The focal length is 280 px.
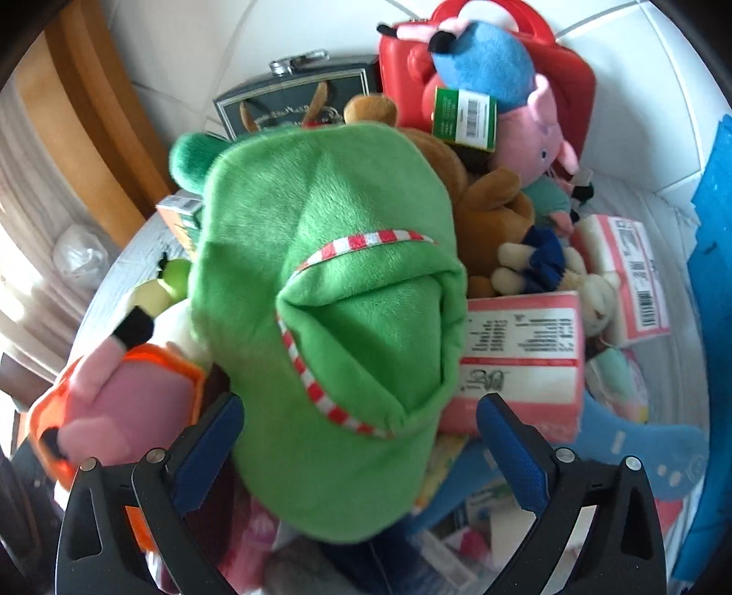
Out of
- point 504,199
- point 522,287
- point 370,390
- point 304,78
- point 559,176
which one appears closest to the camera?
point 370,390

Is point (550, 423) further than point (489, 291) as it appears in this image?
No

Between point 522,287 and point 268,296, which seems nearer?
point 268,296

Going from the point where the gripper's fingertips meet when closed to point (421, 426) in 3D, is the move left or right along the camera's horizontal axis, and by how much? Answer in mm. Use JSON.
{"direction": "right", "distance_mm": 26}

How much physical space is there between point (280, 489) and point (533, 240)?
0.215m

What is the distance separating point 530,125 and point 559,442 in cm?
25.8

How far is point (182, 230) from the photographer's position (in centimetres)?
21.5

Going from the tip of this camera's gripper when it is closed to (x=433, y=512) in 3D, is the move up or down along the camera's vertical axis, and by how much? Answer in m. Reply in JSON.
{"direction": "down", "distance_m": 0.097}

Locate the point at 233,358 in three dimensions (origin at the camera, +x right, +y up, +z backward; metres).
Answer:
(-0.062, -0.023, -0.128)

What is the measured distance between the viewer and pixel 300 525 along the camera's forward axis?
0.105 meters

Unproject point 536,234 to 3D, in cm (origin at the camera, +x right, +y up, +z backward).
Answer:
(12.4, 5.5, -16.5)

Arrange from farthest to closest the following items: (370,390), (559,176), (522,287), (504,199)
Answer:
(559,176)
(504,199)
(522,287)
(370,390)

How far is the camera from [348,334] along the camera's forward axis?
0.116m

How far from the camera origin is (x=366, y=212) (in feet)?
0.382

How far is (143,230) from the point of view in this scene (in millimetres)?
476

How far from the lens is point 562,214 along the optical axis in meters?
0.216

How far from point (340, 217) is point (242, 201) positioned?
0.158ft

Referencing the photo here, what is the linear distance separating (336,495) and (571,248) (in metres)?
0.221

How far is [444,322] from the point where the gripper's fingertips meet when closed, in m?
0.050

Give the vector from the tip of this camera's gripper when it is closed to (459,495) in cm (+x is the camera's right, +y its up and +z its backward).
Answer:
(6.8, -9.2, -2.9)

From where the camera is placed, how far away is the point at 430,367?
119 millimetres

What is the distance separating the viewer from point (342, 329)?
11.6cm

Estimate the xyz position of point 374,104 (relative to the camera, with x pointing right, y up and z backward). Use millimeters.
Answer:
(11, 157, -171)

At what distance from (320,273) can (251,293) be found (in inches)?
1.44

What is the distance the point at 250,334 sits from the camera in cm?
12.4

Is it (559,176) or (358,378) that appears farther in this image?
(559,176)

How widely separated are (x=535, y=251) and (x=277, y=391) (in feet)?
0.594
